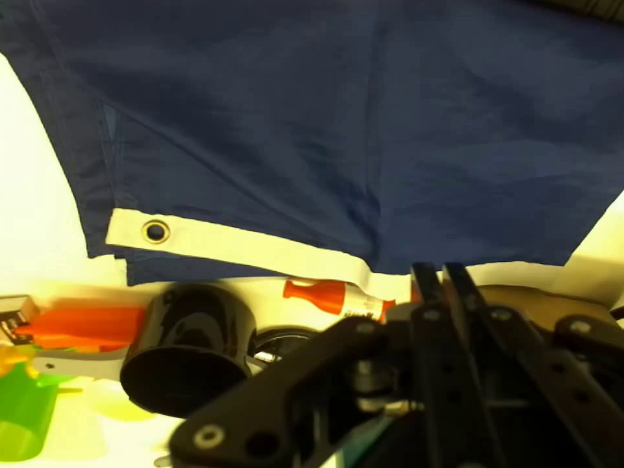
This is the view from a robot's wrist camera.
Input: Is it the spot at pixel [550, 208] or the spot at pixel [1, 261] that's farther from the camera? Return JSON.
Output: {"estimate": "spot at pixel [1, 261]"}
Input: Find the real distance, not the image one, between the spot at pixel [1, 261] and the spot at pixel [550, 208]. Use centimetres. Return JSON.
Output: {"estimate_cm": 48.1}
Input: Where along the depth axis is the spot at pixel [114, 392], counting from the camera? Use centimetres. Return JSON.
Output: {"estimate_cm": 57.9}
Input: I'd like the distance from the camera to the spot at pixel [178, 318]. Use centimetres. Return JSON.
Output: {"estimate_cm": 44.0}
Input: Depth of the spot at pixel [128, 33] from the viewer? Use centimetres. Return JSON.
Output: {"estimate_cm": 31.2}
